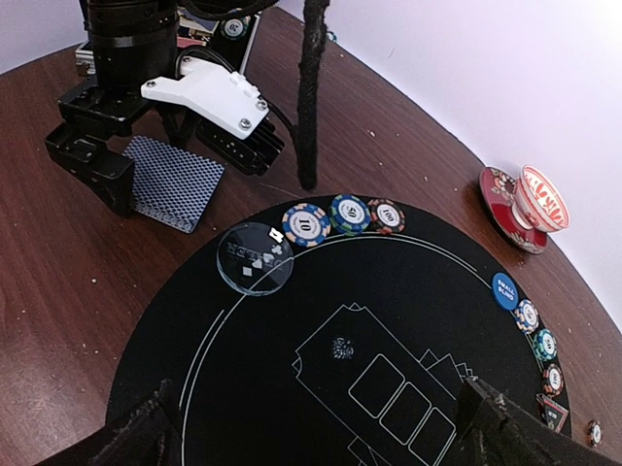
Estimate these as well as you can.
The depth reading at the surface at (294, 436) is 19.4 centimeters.
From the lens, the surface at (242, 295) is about 23.7 centimeters away.
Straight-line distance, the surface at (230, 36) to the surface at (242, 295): 38.3 centimeters.
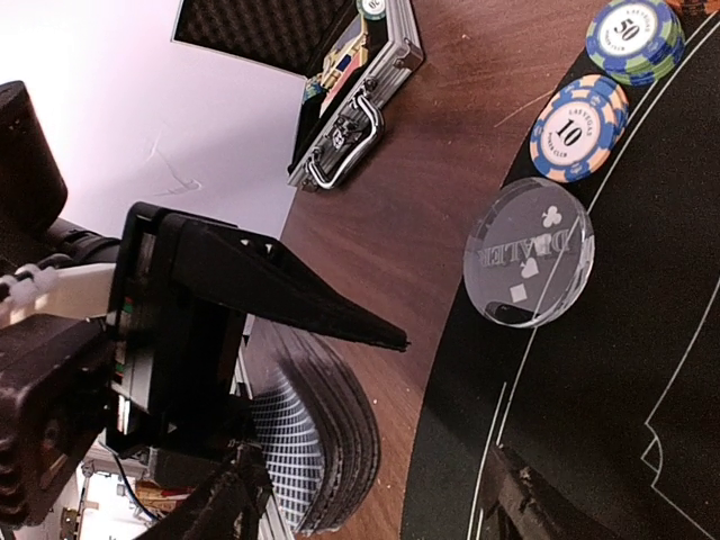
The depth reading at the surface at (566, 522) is 5.4 centimeters.
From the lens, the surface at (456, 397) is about 16.1 centimeters away.
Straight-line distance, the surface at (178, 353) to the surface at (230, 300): 3.5 centimeters.
